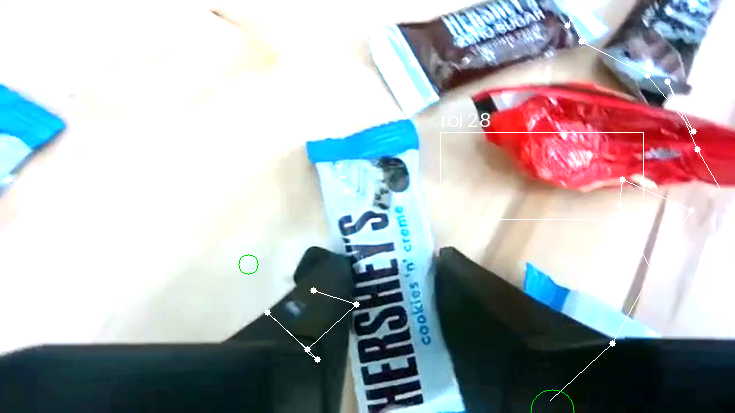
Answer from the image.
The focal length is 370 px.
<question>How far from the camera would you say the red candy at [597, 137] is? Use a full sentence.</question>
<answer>The red candy at [597, 137] is at a depth of 3.6 inches.</answer>
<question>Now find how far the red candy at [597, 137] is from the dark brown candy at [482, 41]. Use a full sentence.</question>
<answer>The direct distance between the dark brown candy at [482, 41] and the red candy at [597, 137] works out to 1.7 inches.</answer>
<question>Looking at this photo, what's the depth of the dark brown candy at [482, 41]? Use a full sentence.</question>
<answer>From where the picture was taken, the dark brown candy at [482, 41] is about 4.4 inches away.</answer>
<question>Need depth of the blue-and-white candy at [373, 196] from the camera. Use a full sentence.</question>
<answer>The estimated depth of the blue-and-white candy at [373, 196] from the camera is 3.7 inches.</answer>
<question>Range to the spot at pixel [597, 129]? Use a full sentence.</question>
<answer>The photo places the spot at pixel [597, 129] at a depth of 3.6 inches.</answer>
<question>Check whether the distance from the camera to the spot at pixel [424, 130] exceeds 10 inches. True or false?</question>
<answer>false</answer>
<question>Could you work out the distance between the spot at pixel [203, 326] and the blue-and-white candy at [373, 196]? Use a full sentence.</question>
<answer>distance from the spot at pixel [203, 326] to the blue-and-white candy at [373, 196] is roughly 2.1 inches</answer>
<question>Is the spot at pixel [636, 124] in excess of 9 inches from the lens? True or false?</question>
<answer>false</answer>
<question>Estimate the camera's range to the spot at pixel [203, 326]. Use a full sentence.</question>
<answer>From the viewpoint of this photo, the spot at pixel [203, 326] is 3.6 inches away.</answer>
